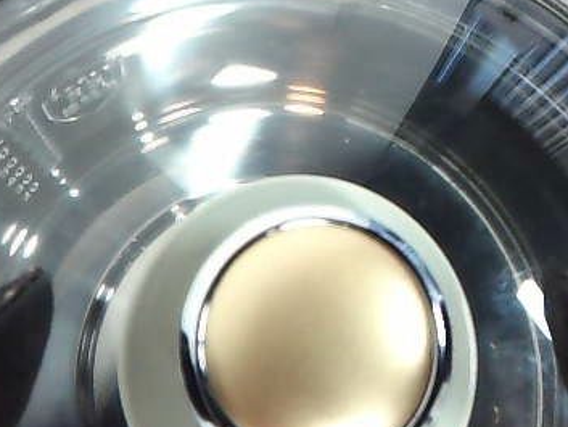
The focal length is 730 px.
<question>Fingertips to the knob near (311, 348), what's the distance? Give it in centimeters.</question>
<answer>1.3 centimeters</answer>
